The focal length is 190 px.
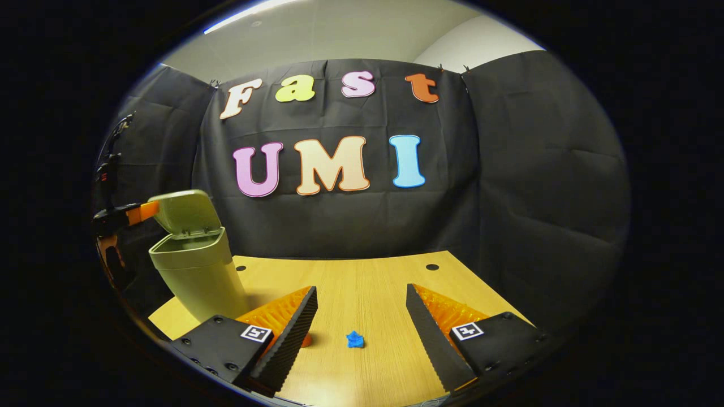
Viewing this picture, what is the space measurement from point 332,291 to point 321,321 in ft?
0.504

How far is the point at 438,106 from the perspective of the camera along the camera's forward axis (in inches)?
31.29

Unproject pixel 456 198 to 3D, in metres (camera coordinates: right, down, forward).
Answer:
(0.523, -0.135, 0.869)

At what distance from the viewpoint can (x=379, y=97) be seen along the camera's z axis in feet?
2.606

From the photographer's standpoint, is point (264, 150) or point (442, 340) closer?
point (442, 340)

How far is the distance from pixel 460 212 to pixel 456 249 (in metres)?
0.225

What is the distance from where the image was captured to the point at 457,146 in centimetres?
81.7

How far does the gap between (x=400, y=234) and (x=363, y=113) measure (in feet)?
2.358

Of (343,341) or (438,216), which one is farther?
(438,216)

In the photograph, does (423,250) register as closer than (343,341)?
No

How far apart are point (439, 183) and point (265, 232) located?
919mm

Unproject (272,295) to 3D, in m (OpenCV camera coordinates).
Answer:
(-0.272, 0.271, 0.513)

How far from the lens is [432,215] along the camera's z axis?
86.9 cm

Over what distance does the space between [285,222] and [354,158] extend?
18.96 inches

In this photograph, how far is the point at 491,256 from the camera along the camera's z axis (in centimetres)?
82.6

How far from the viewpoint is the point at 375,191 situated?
33.38 inches

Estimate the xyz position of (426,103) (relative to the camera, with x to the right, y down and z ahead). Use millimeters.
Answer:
(394, -752, 794)

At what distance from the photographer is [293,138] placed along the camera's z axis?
0.811m

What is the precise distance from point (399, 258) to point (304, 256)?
1.505 ft

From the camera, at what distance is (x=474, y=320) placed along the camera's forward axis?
7.9 cm

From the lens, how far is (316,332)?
367 millimetres

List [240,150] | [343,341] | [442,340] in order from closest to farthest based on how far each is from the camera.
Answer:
[442,340] → [343,341] → [240,150]

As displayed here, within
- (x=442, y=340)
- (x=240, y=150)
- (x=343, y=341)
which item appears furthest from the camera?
(x=240, y=150)
